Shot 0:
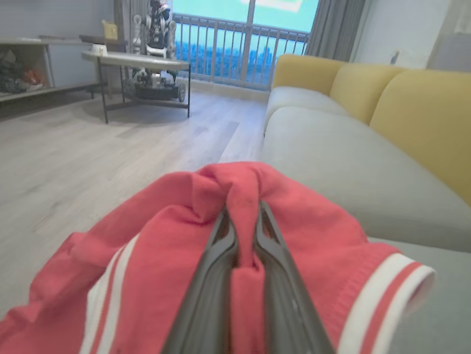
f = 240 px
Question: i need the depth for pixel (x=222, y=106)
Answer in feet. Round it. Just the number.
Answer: 9

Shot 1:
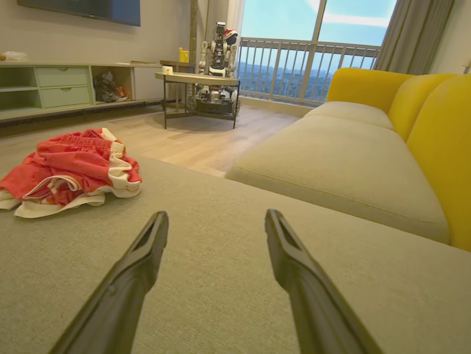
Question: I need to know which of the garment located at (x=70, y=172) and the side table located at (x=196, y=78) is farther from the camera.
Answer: side table

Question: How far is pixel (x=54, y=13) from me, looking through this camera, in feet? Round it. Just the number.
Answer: 6

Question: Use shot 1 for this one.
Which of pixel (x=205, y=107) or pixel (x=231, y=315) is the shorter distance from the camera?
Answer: pixel (x=231, y=315)

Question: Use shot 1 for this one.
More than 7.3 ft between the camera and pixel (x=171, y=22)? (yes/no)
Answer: Yes.

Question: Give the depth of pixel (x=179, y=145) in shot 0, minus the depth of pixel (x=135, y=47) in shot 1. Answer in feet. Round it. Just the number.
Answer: -4

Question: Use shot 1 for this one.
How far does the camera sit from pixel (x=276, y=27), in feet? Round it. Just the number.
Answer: 12

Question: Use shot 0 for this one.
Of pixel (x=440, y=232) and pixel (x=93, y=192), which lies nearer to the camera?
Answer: pixel (x=440, y=232)

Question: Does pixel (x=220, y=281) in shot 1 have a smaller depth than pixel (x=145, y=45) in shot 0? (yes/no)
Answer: Yes.

